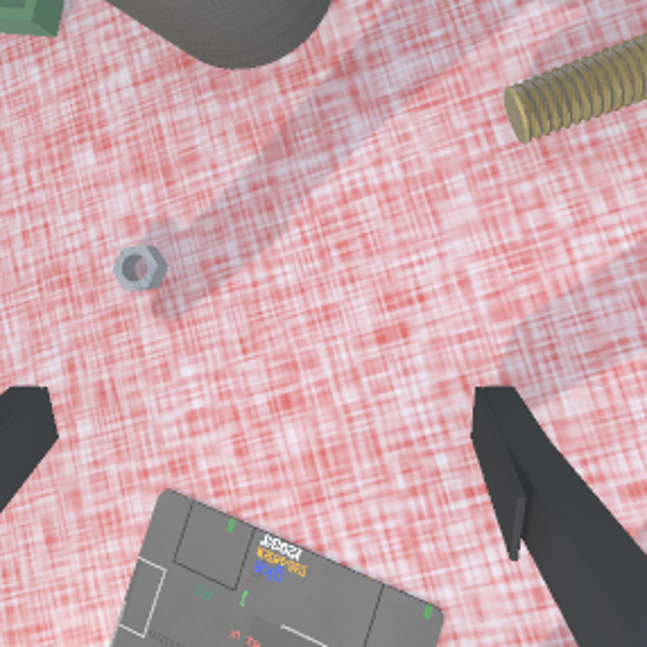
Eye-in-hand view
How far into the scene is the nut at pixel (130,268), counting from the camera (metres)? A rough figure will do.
0.17 m.
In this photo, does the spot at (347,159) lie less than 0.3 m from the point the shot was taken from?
Yes.
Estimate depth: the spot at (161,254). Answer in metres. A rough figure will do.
0.17 m.
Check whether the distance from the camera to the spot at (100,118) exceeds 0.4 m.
No.
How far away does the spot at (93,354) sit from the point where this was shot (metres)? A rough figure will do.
0.17 m.
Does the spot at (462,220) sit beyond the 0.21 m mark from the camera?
No.
